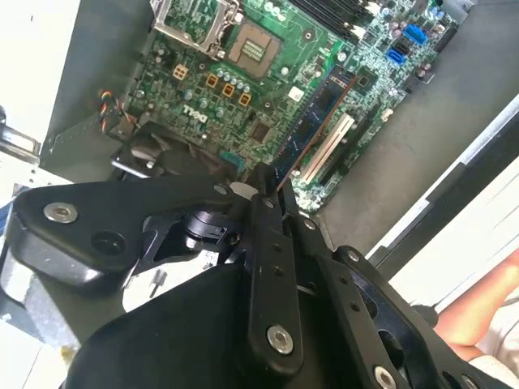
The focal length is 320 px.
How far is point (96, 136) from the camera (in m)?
0.269
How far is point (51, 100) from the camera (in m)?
0.190
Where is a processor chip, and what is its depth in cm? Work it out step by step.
Position in the image: (255, 49)
Edges: (242, 69), (264, 30)
Span in pixels = √((264 − 242)² + (69 − 30)²) = 45 px
Real span ≈ 4.1 cm
Distance from the camera = focal length × real span / span in pixels = 320 × 4.1 / 45 = 29.2 cm
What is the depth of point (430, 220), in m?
0.221
